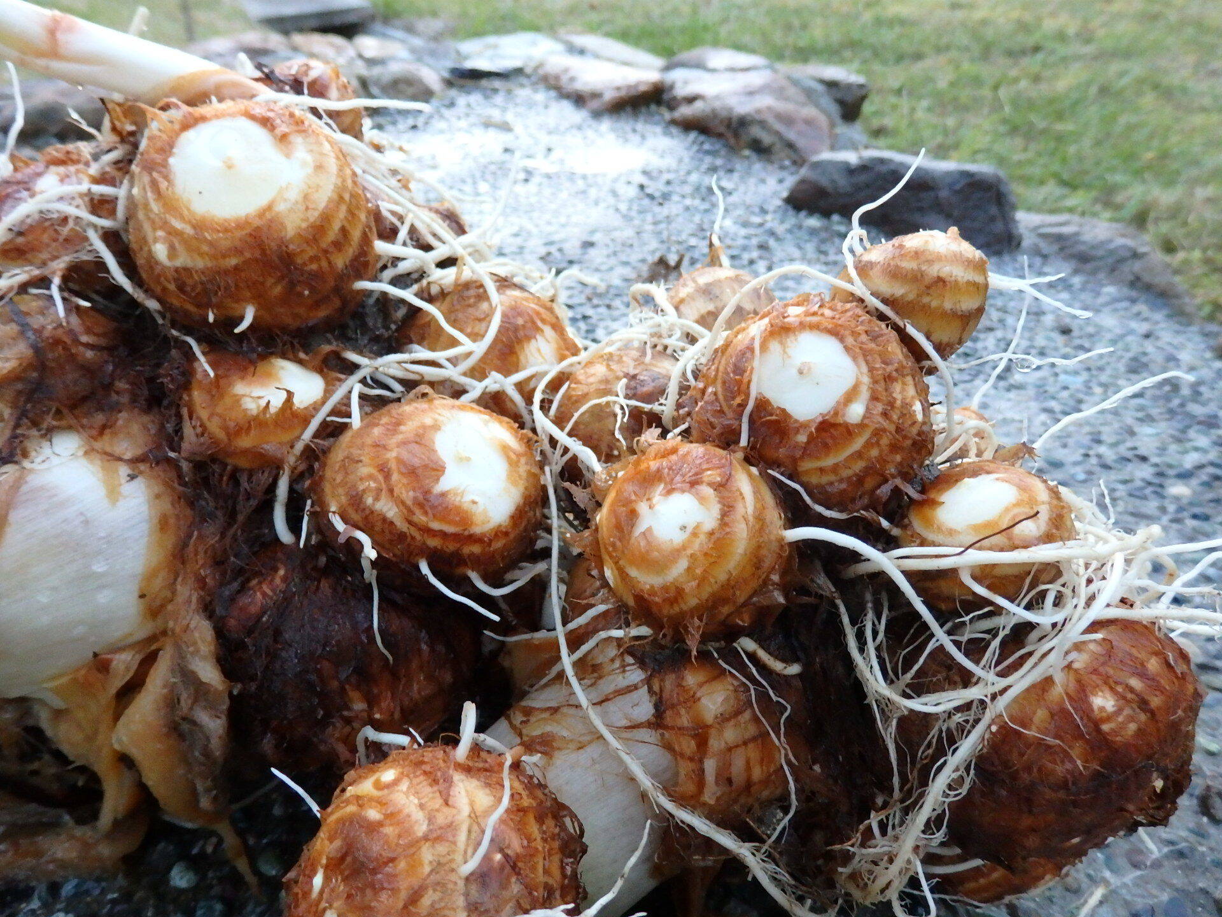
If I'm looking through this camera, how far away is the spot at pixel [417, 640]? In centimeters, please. 59.1
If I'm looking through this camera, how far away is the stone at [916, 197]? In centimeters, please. 146.3
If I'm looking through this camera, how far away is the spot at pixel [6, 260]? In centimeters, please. 58.2
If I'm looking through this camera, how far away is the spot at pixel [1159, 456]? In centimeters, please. 103.0
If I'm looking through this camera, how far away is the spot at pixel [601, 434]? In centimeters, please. 64.6
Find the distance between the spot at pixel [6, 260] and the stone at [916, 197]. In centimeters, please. 109.9
